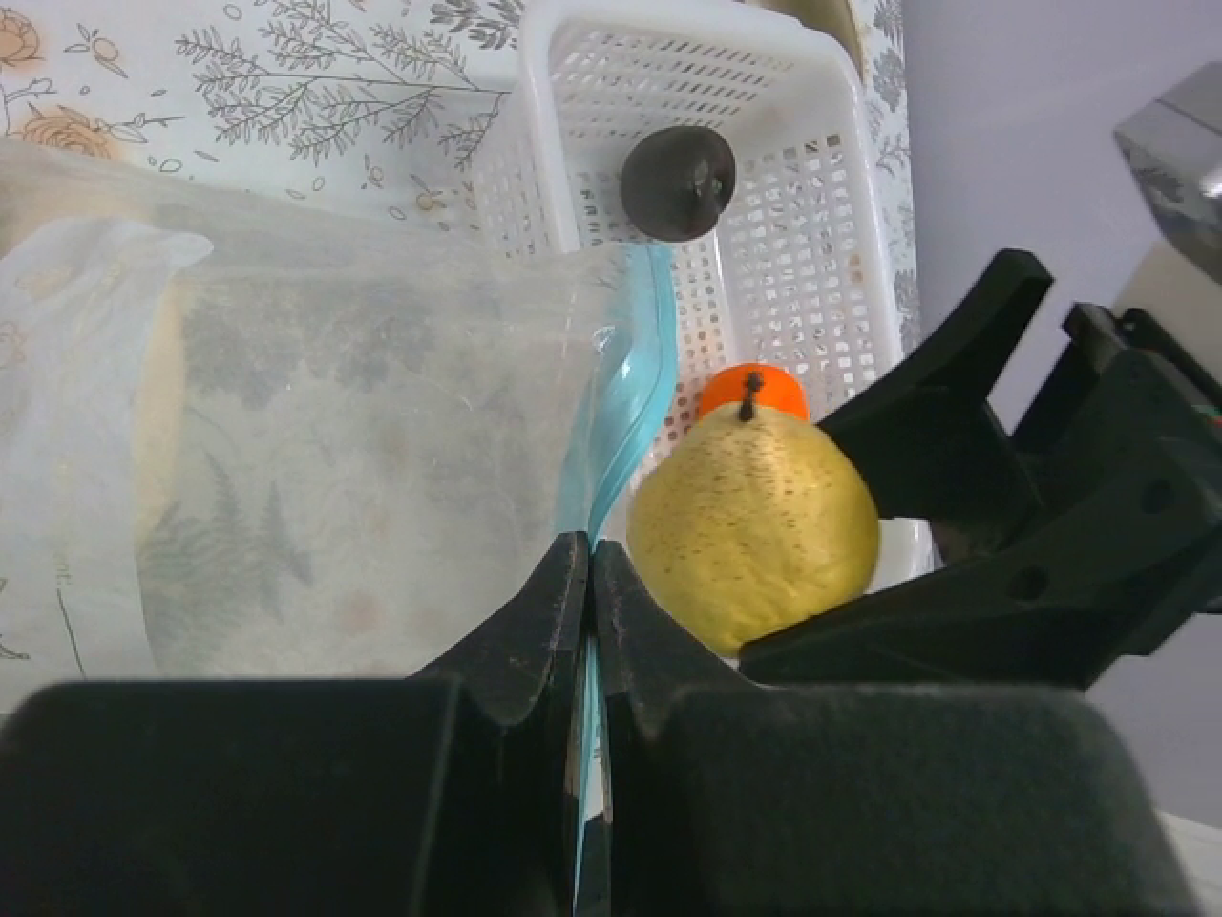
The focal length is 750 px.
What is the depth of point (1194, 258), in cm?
18.0
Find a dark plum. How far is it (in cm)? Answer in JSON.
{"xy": [676, 180], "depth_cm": 40.4}
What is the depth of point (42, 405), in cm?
26.4
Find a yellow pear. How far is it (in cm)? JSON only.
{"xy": [753, 526], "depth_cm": 19.4}
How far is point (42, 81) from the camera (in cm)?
26.5
